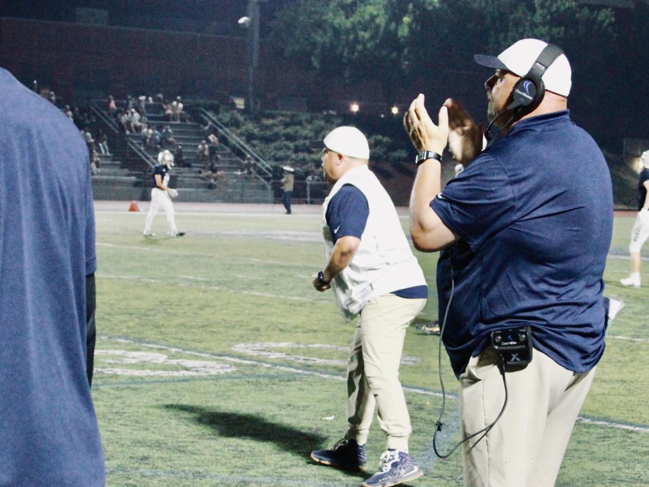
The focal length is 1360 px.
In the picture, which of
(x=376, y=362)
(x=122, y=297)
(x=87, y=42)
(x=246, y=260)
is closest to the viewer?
(x=376, y=362)

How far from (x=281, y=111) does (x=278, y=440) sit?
61.7 metres

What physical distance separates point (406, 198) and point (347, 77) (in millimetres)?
18259

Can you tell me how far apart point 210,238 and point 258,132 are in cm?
3586

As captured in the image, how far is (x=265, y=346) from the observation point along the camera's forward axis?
12.5 m

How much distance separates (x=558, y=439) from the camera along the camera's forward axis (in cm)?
459

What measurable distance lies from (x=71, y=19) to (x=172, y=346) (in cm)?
6402

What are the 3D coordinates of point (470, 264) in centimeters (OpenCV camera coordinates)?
(48, 7, 444)

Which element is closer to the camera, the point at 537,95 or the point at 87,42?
the point at 537,95

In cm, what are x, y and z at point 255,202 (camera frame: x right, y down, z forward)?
(-283, -166, 5582)

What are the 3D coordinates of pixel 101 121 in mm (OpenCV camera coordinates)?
(-9662, -5299, 59678)

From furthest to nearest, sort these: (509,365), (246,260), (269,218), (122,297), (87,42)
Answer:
(87,42) → (269,218) → (246,260) → (122,297) → (509,365)

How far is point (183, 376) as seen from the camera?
10.7m

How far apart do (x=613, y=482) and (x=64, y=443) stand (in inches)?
205

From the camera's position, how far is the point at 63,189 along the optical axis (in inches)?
98.4

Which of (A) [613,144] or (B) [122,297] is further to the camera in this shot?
(A) [613,144]

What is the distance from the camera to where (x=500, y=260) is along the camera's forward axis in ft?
14.3

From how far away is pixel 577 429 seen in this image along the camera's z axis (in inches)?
345

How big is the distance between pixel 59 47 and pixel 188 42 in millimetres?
7721

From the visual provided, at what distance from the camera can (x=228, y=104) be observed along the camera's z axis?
7360cm

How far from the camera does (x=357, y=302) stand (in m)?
7.27

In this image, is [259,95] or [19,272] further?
[259,95]

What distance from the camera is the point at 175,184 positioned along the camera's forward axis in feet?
178
